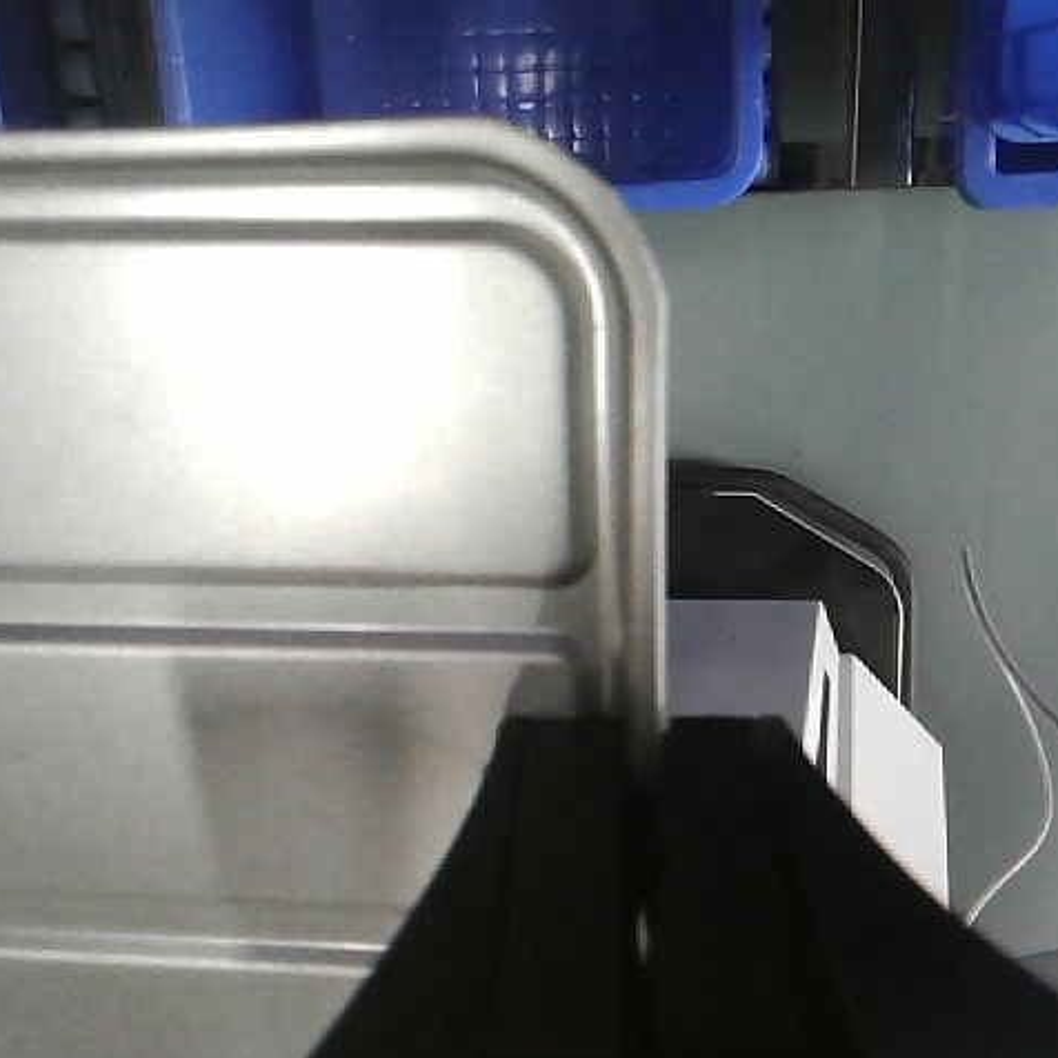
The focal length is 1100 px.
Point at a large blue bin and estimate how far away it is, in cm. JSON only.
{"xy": [645, 87], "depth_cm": 76.0}
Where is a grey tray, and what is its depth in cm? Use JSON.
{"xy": [290, 410], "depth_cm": 13.1}
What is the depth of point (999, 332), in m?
0.95
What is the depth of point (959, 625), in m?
1.05
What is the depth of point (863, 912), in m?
0.08
